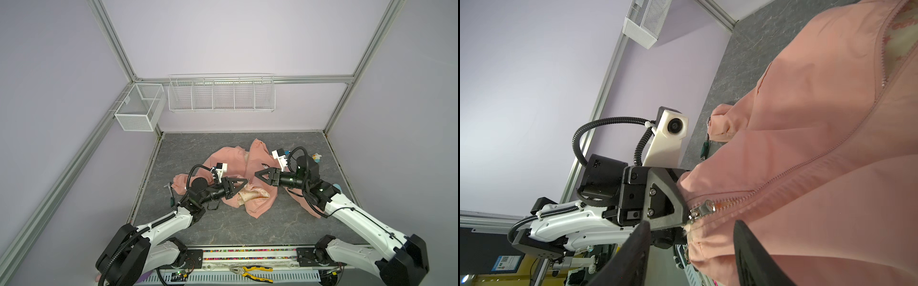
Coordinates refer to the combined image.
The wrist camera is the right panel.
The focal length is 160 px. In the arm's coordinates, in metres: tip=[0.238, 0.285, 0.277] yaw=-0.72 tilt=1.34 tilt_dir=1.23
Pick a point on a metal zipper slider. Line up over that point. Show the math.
Metal zipper slider: pixel (701, 209)
Where the gripper would land: (858, 250)
Error right in the image: about -0.026 m
Error up in the image: about 0.022 m
Image right, in the arm's axes = (cos(yaw), sin(yaw)) = (cos(-0.72), sin(-0.72)) = (0.752, -0.659)
Image up, in the arm's axes = (-sin(yaw), cos(yaw)) = (0.659, 0.752)
Move = error right * image right + error up * image up = -0.026 * (0.752, -0.659) + 0.022 * (0.659, 0.752) = (-0.005, 0.034) m
Target = tip + move = (0.238, 0.285) + (-0.005, 0.034) = (0.233, 0.319) m
Distance to move = sqrt((-0.005)^2 + 0.034^2) = 0.034 m
Lined up before moving (within 0.02 m)? 0.034 >= 0.02, so no
